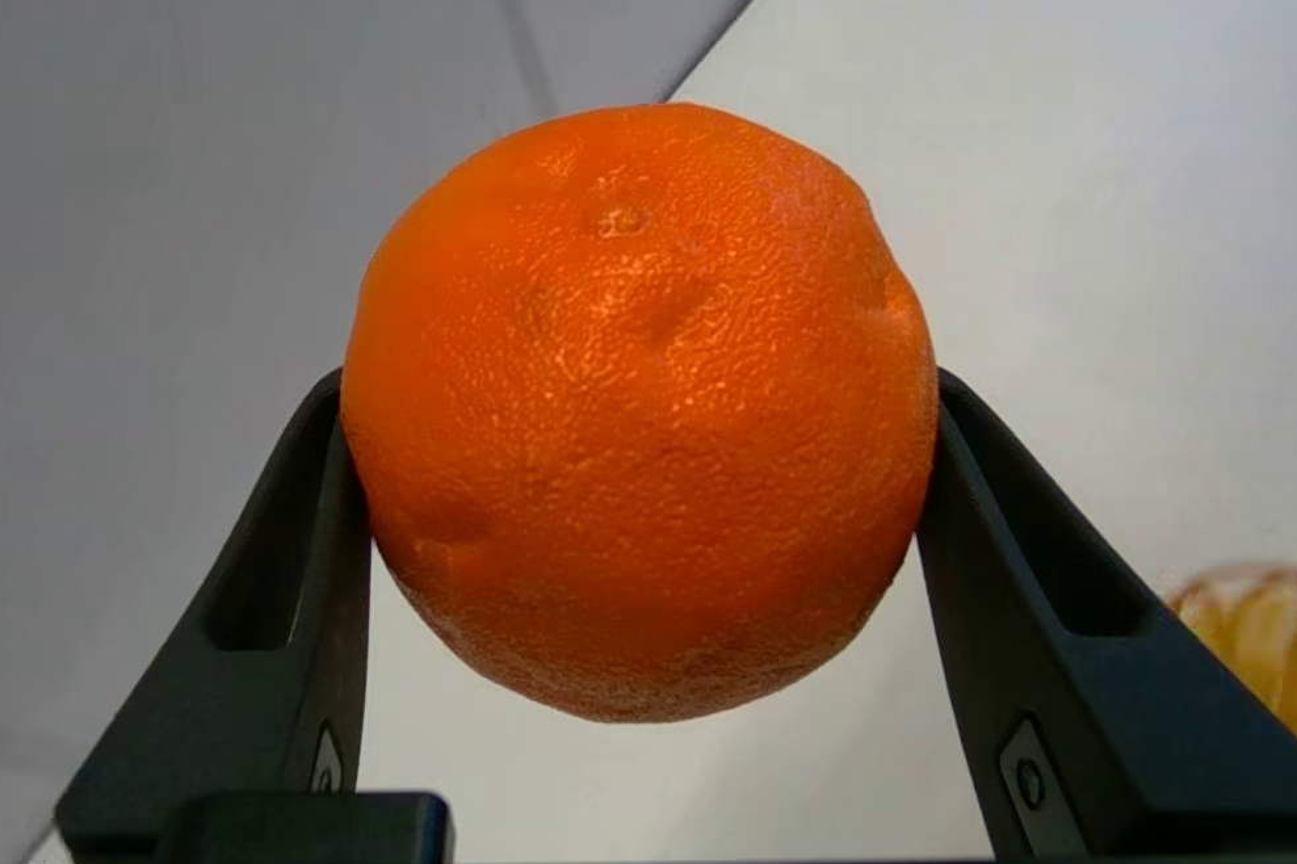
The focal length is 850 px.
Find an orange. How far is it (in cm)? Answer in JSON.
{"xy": [641, 377], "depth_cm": 7.6}
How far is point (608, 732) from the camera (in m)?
0.373
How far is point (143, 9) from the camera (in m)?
0.278
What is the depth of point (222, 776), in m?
0.066
